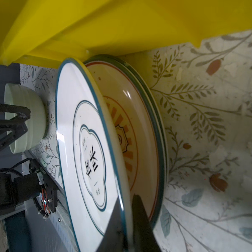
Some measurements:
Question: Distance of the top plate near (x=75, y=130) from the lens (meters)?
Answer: 0.184 meters

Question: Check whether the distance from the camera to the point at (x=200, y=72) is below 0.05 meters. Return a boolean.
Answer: false

